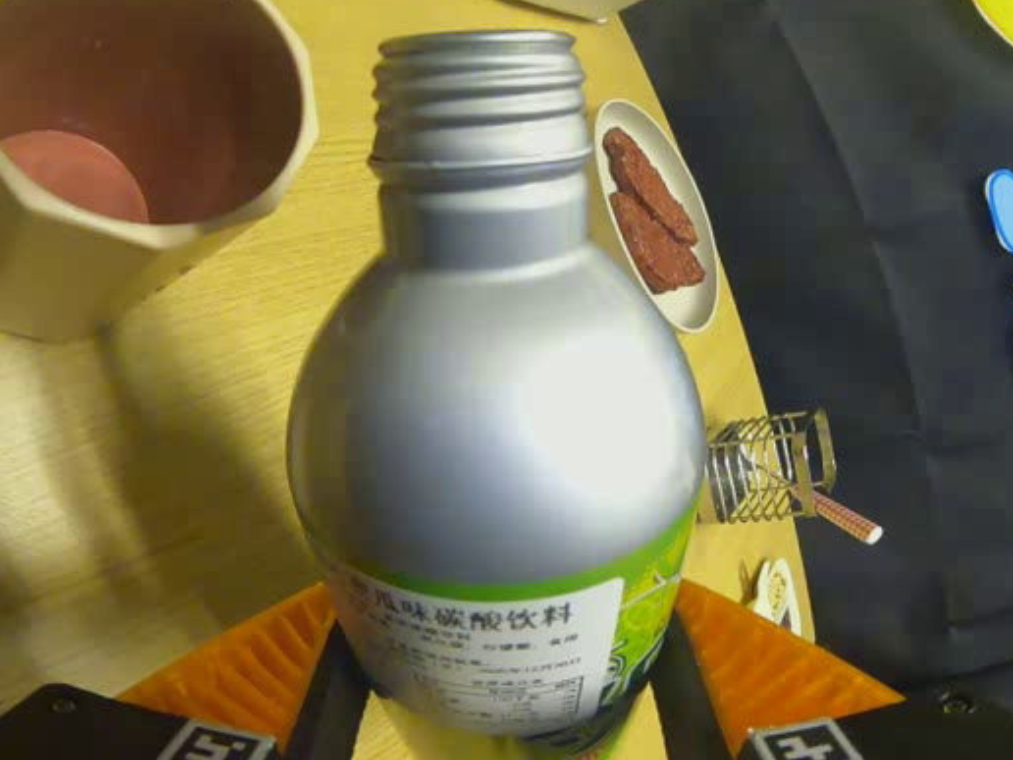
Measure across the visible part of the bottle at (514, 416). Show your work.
Physical span ≈ 5.8 cm
Edges: (302, 363), (706, 464)
Span in the image = √((706 − 302)² + (464 − 363)²) = 416 px
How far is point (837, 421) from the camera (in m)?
0.75
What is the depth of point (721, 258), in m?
0.77
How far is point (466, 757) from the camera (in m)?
0.11
